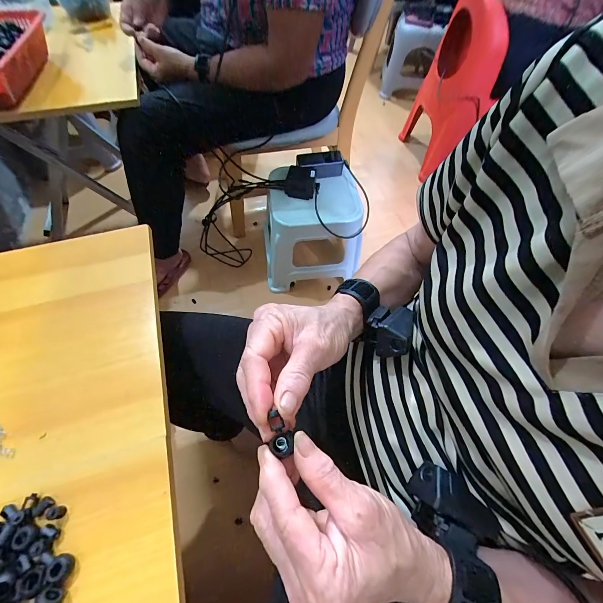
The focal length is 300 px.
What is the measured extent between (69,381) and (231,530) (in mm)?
551

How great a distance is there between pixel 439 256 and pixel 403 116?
2.037 m

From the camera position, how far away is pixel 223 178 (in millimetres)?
816

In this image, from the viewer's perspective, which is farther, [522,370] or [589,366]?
[522,370]

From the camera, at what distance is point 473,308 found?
0.211m

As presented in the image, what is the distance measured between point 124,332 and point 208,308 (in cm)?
62.7

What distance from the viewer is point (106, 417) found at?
0.969ft

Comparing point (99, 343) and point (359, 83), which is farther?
point (359, 83)

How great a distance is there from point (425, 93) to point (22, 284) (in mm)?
1429

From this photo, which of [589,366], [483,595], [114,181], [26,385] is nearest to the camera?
[589,366]

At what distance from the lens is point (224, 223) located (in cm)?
111.8

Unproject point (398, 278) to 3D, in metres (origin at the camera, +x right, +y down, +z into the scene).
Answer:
(0.113, -0.027, 0.346)

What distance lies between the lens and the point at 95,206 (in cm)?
101.4

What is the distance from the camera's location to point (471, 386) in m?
0.237

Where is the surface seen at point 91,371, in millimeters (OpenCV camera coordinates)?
(-225, 75, 318)

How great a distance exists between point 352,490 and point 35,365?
0.350 metres

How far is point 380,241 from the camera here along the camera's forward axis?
3.628ft

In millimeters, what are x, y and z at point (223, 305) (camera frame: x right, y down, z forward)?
(-257, 14, 973)

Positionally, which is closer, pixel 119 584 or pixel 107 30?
pixel 119 584

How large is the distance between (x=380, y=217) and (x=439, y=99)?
508 millimetres

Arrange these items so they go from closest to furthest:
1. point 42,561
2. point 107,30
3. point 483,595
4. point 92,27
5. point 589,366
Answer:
point 589,366, point 483,595, point 42,561, point 92,27, point 107,30

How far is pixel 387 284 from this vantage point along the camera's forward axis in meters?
0.337

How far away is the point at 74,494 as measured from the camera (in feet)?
0.865
